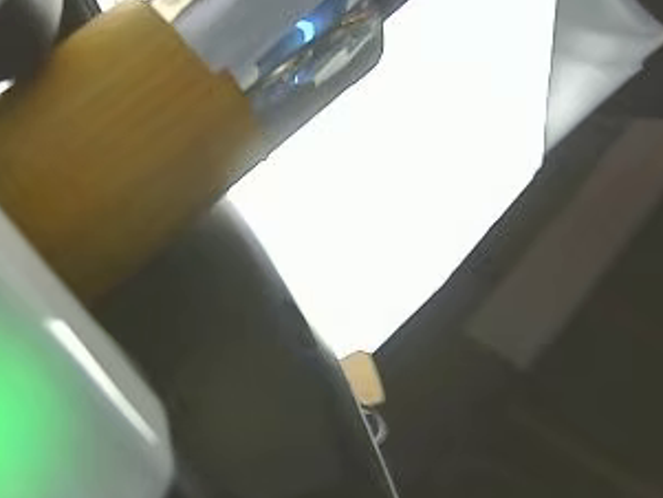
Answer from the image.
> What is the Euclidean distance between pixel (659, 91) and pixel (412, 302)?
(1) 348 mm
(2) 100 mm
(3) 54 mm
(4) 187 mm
1
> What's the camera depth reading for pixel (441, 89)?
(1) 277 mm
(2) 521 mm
2
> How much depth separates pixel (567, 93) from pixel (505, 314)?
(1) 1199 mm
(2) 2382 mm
1
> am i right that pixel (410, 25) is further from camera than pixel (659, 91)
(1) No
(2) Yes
1
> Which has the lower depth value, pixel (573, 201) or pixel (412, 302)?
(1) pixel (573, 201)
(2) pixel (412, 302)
2
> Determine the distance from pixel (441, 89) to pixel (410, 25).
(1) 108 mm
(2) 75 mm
2
